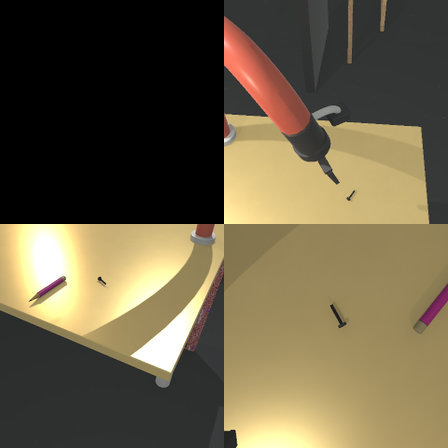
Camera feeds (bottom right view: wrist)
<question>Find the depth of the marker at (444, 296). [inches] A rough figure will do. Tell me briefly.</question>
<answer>14 inches from the camera.</answer>
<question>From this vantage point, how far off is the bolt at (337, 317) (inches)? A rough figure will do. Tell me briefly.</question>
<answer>It's roughly 15 inches from the lens.</answer>
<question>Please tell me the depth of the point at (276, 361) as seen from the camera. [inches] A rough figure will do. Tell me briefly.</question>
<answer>The depth is 15 inches.</answer>
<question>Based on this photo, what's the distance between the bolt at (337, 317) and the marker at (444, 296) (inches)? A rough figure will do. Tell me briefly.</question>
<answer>I'd say 6 inches.</answer>
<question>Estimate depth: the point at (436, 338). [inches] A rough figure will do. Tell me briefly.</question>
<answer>Maybe 15 inches.</answer>
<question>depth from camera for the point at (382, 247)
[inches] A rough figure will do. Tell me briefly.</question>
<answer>15 inches, roughly.</answer>
